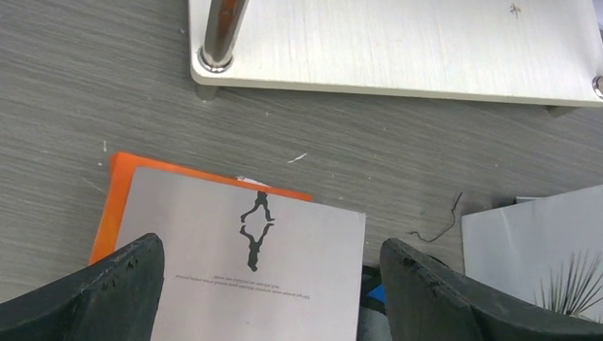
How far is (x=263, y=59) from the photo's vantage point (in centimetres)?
38.2

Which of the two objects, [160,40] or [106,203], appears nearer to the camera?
[106,203]

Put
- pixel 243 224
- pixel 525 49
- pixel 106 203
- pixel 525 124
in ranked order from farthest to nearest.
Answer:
pixel 525 124
pixel 525 49
pixel 106 203
pixel 243 224

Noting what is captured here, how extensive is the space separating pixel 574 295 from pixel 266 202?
26.4 cm

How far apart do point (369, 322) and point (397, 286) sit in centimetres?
24.6

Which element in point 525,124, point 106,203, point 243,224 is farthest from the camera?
point 525,124

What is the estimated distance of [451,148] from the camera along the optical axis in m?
0.508

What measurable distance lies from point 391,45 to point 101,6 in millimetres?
291

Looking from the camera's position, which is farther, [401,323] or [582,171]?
[582,171]

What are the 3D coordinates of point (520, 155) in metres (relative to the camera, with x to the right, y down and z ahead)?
(0.274, -0.017, 0.542)

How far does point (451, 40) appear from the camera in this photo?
1.521ft

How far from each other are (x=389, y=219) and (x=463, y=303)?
376 mm

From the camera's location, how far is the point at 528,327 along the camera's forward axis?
0.224 ft

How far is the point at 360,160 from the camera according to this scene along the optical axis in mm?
463

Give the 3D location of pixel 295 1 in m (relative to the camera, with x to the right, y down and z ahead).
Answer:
(-0.006, -0.161, 0.411)

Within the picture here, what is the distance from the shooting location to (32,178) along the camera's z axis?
13.75 inches

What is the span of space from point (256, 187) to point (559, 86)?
0.373 meters

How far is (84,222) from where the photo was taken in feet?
1.161

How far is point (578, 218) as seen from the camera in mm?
351

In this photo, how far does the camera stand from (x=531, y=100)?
0.489m

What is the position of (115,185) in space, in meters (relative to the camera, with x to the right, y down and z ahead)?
(-0.155, 0.012, 0.339)

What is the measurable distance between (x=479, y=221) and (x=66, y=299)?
448 mm

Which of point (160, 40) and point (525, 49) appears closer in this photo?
point (160, 40)
